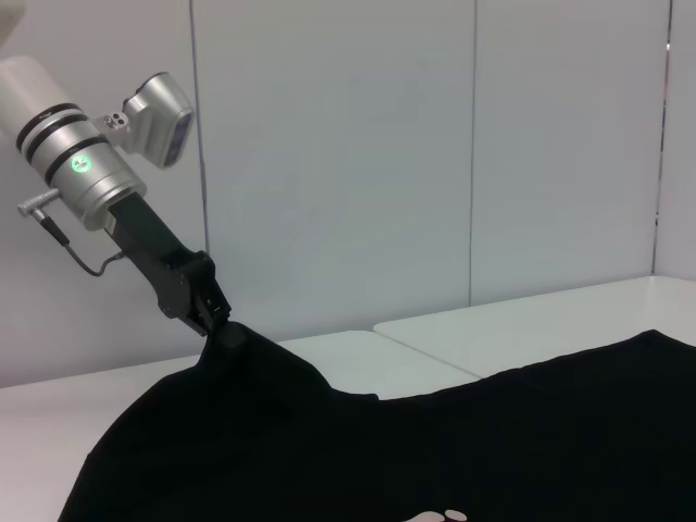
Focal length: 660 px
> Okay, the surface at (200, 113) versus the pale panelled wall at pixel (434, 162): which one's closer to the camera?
surface at (200, 113)
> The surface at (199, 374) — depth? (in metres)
0.558
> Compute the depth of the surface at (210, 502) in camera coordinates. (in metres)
0.440
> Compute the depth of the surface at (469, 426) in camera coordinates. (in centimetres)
55.4
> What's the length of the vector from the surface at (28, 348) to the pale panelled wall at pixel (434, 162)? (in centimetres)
55.9
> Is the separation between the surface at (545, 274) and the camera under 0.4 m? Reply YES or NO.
NO.
